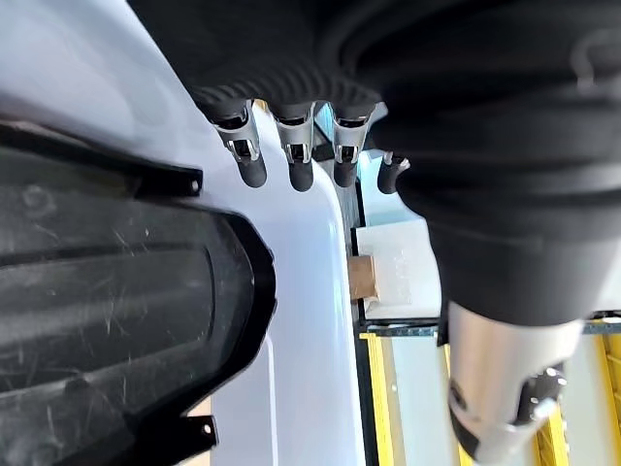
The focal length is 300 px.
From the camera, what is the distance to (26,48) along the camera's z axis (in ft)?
0.363

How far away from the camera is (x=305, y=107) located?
0.113 metres

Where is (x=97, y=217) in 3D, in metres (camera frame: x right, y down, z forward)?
(-0.119, -0.018, 0.165)

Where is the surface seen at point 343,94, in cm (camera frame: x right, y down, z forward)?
(0.7, -4.1, 8.1)

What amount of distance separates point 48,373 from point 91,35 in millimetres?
151

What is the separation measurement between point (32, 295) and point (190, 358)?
100mm

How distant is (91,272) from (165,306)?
47 mm

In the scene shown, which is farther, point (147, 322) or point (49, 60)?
point (147, 322)

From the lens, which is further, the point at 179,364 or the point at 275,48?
the point at 179,364

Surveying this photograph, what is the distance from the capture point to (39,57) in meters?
0.116

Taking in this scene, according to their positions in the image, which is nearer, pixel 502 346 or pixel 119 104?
pixel 502 346

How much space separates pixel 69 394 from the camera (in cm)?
15.2

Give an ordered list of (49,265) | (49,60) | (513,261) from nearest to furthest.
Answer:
1. (513,261)
2. (49,60)
3. (49,265)

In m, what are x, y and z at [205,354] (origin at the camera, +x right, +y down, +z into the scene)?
(-0.083, 0.077, 0.226)

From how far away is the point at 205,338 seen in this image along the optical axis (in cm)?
23.0

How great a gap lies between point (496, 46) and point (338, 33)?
29 millimetres

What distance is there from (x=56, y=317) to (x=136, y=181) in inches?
3.33

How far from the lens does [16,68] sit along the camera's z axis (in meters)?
0.116

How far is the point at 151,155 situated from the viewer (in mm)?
181

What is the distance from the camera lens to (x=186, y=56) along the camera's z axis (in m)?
0.075

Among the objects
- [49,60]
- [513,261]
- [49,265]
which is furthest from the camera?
[49,265]

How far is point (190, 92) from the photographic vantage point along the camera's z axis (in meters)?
0.091
